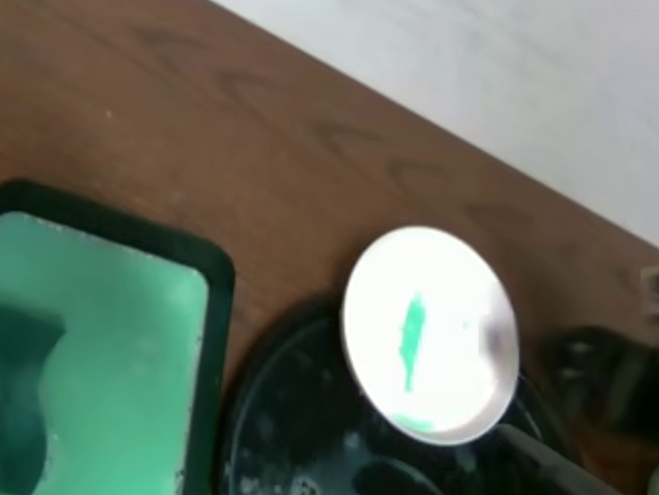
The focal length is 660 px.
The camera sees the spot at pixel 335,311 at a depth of 22.5 inches.
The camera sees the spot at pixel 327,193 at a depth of 25.4 inches.
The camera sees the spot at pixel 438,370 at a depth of 23.2 inches.
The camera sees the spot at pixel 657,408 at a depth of 19.1 inches.
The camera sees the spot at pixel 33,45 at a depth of 21.1 inches.
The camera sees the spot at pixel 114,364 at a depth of 17.5 inches.
